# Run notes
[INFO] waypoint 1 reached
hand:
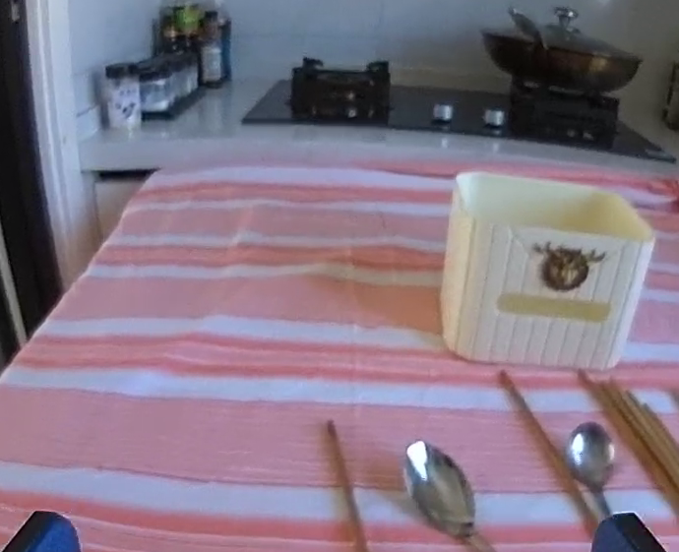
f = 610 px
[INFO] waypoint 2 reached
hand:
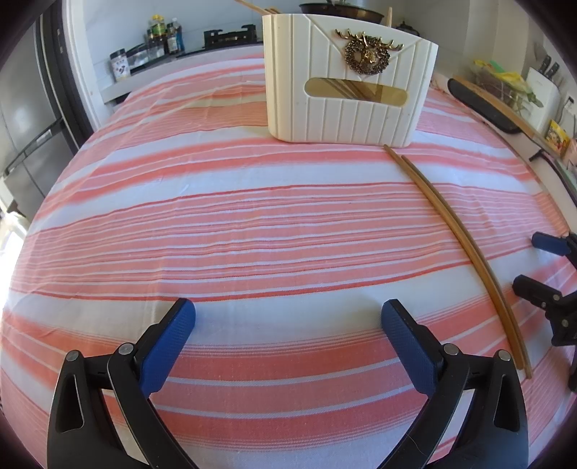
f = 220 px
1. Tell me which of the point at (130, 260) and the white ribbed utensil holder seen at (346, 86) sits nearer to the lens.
the point at (130, 260)
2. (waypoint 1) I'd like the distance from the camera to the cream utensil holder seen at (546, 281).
roughly 449 millimeters
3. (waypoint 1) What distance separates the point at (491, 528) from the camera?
roughly 334 millimeters
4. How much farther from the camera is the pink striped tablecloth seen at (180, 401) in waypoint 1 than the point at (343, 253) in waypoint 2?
301 millimeters
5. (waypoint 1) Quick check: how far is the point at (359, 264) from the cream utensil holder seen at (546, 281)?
roughly 234 millimeters
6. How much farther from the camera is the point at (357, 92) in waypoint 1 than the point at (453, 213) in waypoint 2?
944 millimeters
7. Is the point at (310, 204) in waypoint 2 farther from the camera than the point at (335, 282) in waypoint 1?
no
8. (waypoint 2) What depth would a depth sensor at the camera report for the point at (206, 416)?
roughly 76 millimeters
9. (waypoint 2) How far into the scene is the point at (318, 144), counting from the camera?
roughly 196 millimeters
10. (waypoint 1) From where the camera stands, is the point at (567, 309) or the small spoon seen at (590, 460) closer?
the small spoon seen at (590, 460)
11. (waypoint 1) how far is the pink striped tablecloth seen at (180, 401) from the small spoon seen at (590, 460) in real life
roughly 295 millimeters
